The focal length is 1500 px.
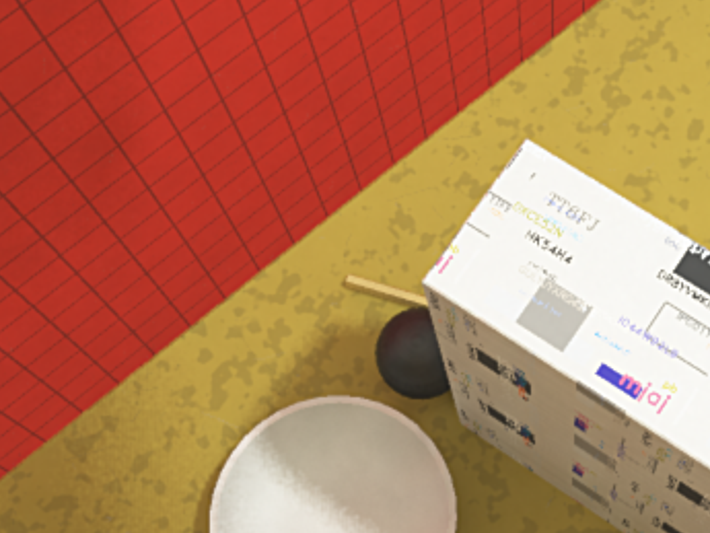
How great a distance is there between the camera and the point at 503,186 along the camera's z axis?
47.3cm

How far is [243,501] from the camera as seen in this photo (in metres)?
0.643

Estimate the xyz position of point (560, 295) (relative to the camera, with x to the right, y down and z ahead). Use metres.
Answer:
(0.063, 0.009, 0.459)

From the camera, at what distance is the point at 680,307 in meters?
0.452

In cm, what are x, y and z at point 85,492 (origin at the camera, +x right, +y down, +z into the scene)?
(-11.5, 9.7, 66.6)

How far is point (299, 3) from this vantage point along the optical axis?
45.83 inches

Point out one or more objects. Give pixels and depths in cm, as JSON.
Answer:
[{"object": "ball", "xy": [412, 354], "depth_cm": 62.7}, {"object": "bowl", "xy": [332, 521], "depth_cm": 64.4}, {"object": "box", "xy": [684, 396], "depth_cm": 44.3}]

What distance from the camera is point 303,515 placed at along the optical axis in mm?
646

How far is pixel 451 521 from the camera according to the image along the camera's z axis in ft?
2.023

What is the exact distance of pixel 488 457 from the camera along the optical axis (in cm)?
64.8

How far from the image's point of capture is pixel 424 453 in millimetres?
632
